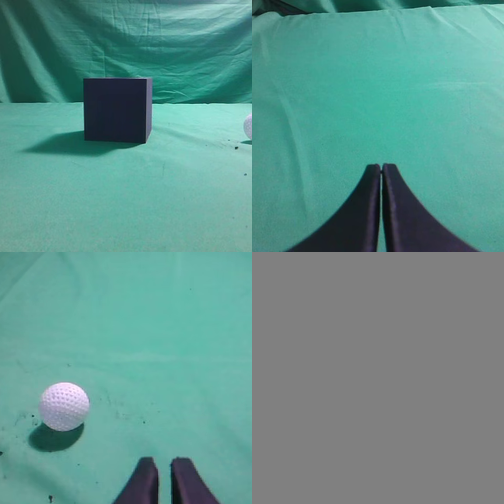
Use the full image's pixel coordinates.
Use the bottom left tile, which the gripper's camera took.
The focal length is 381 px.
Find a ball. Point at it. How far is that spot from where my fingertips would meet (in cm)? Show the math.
Where the fingertips would meet: at (160, 453), depth: about 12.1 cm
Ball: at (64, 407), depth: about 29.5 cm
Ahead = object depth - fingertip depth = 29.5 - 12.1 = 17.4 cm
Right of the fingertips: about -7.6 cm
Down from the fingertips: about 0.0 cm
Straight-line distance = sqrt(ahead^2 + right^2 + down^2) = sqrt(17.4^2 + (-7.6)^2 + 0.0^2) = 19.0 cm
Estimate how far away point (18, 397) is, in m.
0.355
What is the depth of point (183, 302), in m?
0.481
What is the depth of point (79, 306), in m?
0.491
